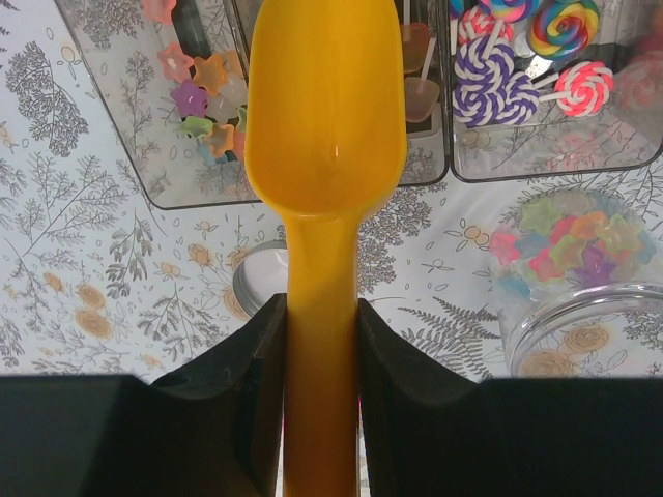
- The point at 298,287 — depth (millimetres)?
- 125 millimetres
- How far from the camera would you say the point at 139,167 is (millimetres)?
- 284 millimetres
- What's the spatial distance between the point at 431,292 and the point at 298,287 (millimetres)?
- 185 millimetres
- Tell me how far into the scene the point at 321,68 sits, measured from the camera. (Unit: millimetres)
- 135 millimetres
- Give me the range from the camera to the point at 431,292. (Unit: millimetres)
- 289 millimetres
- Judge whether the point at 465,232 lies more than 580 millimetres away from the camera. (Y/N)
- N
